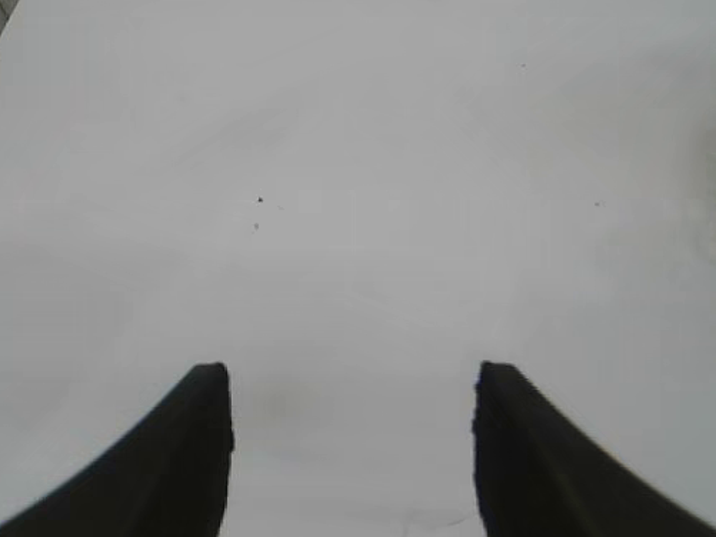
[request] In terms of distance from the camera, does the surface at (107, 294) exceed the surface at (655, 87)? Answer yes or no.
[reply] No
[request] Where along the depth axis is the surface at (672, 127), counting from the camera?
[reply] 32.6cm
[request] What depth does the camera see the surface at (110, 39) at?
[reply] 36.3cm
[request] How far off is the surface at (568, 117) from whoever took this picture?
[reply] 33.4cm
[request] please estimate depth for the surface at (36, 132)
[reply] 32.8cm
